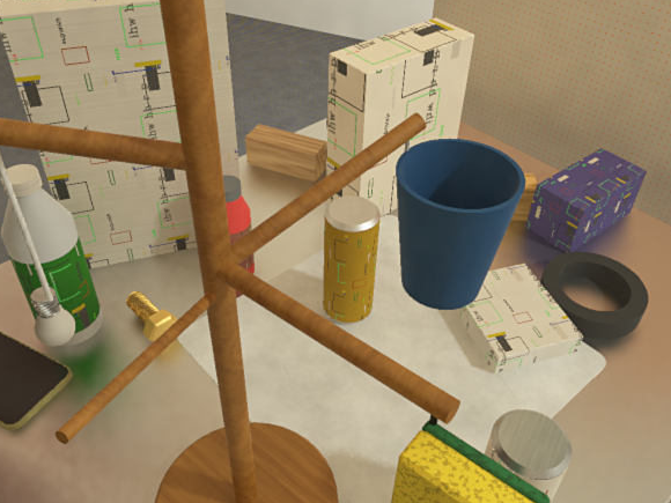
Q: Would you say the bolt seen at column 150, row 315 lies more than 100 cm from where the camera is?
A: no
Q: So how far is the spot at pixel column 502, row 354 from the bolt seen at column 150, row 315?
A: Roughly 35.0 cm in a straight line.
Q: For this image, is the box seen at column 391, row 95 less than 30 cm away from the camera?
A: no
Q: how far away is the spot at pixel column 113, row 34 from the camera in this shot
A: 58.5 cm or so.
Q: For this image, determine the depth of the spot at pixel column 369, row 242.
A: Around 61.7 cm.
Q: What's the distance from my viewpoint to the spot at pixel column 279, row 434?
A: I'd say 57.3 cm.
